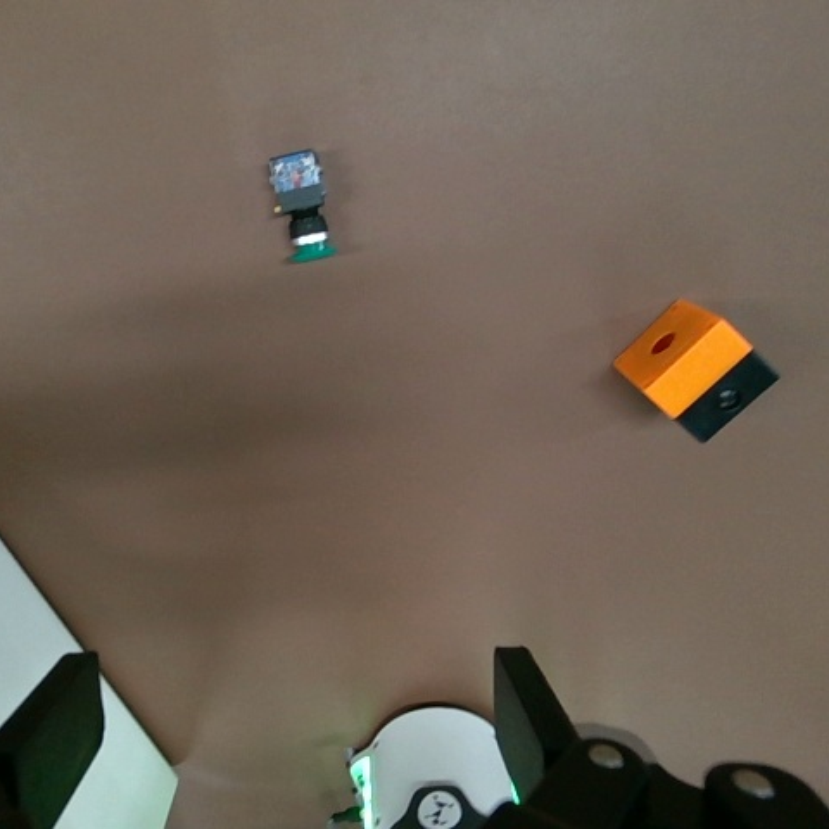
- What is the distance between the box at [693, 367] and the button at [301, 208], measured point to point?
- 30.5 cm
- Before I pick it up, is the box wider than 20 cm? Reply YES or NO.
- NO
